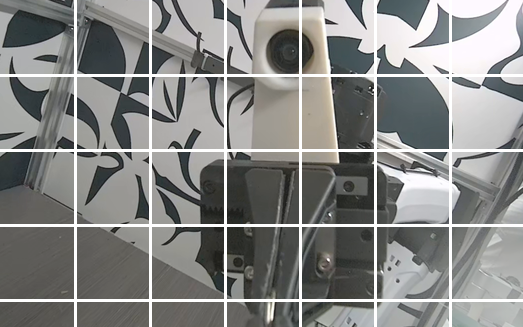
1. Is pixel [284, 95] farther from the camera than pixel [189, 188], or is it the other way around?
Pixel [189, 188], I'd say.
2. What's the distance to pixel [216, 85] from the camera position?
That's 78.7 cm.
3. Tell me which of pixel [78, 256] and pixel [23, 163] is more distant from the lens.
Pixel [23, 163] is further.
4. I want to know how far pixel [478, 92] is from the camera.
It's 69.2 cm away.
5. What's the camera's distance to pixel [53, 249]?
69.9 cm.
